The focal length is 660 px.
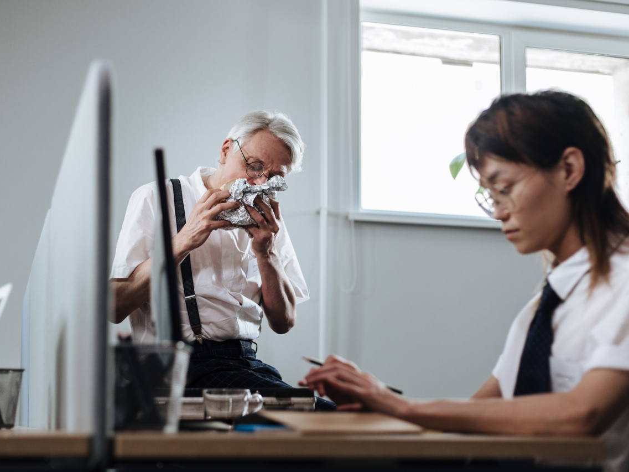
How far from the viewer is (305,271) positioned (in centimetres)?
274

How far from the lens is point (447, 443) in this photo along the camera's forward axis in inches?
23.7

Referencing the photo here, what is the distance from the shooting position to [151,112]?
8.83 ft

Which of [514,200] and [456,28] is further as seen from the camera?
[456,28]

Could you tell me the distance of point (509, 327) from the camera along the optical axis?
2916mm

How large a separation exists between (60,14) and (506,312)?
2.27 meters

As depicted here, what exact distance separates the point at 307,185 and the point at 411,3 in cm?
103

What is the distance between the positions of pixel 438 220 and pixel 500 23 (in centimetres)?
109

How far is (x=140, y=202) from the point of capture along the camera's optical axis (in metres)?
1.81

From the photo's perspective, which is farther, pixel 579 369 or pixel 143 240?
pixel 143 240

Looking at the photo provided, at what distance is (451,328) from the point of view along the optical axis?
2.87 meters

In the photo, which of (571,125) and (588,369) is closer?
(588,369)

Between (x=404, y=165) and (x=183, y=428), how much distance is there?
8.05ft

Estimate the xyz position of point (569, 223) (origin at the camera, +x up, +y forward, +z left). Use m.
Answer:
(0.02, 1.00, -0.39)

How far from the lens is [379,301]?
111 inches

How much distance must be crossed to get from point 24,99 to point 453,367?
2.08 meters

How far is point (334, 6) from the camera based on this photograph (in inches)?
114

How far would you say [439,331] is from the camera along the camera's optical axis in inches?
113

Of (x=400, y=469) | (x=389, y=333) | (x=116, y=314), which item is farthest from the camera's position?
(x=389, y=333)

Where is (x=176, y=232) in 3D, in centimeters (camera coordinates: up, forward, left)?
(1, 188, 39)

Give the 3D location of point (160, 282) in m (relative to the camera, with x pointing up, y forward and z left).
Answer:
(-0.06, 0.85, 0.20)

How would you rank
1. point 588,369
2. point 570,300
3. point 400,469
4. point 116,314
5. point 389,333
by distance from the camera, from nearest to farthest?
point 400,469 < point 588,369 < point 570,300 < point 116,314 < point 389,333

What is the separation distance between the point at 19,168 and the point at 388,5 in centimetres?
177
